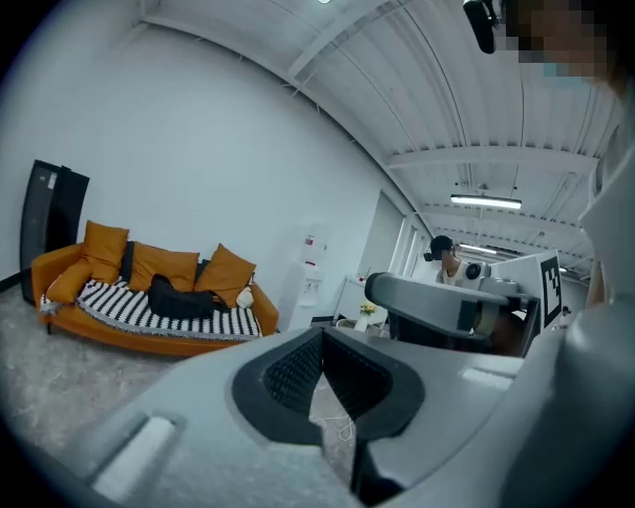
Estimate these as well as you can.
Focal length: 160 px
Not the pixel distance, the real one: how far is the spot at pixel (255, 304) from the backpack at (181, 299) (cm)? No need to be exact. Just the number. 58
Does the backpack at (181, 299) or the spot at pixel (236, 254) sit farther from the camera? spot at pixel (236, 254)
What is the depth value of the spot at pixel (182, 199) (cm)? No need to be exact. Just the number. 103
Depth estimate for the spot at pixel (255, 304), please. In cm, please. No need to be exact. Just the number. 123
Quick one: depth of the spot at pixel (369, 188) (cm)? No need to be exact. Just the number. 239
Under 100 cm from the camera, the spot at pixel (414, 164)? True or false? False
